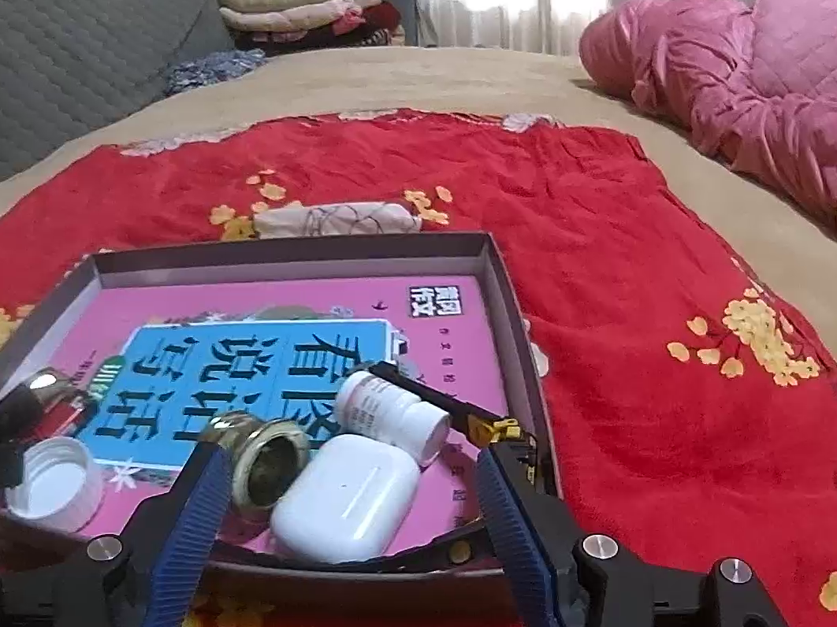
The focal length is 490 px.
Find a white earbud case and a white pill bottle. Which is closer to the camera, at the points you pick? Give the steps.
White earbud case: pixel (347, 498), depth ≈ 16.4 cm
White pill bottle: pixel (390, 415), depth ≈ 19.6 cm
Compare the depths: 16.4 < 19.6
Closer: white earbud case
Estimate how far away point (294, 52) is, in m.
1.67
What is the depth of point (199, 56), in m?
1.40
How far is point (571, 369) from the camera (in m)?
0.24
